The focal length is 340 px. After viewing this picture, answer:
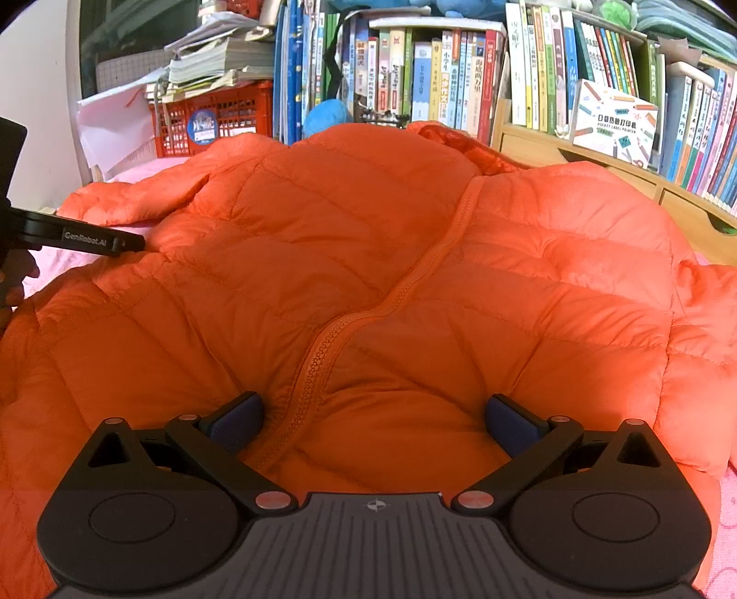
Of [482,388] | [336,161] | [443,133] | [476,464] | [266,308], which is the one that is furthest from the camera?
[443,133]

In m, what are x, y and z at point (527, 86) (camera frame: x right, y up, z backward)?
(0.217, 0.329, -0.378)

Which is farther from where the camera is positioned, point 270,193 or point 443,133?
point 443,133

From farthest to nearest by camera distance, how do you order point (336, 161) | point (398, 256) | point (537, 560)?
point (336, 161) > point (398, 256) > point (537, 560)

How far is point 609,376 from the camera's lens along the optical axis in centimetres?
12.7

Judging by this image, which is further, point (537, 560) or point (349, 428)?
point (349, 428)

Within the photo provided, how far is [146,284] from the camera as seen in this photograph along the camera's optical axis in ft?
0.609

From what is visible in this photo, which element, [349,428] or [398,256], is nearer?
[349,428]

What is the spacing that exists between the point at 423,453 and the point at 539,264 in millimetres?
143

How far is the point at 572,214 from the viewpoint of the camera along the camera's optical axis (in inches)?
8.13

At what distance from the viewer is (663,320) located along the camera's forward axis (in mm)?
140

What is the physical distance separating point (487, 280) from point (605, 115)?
0.343 m

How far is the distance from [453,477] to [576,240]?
0.175m

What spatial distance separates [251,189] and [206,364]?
152 mm

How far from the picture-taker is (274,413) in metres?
0.132

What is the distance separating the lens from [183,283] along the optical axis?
0.183m

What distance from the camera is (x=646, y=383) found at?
4.68 inches

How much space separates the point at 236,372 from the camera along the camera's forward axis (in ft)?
0.473

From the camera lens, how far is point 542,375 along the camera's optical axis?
0.454 ft

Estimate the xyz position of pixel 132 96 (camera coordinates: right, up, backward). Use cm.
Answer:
(-52.8, 47.8, -49.1)

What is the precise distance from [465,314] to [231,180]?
8.18 inches

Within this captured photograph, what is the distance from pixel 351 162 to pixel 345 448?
0.721ft

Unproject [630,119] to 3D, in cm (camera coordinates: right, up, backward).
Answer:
(31.8, 24.6, -28.8)
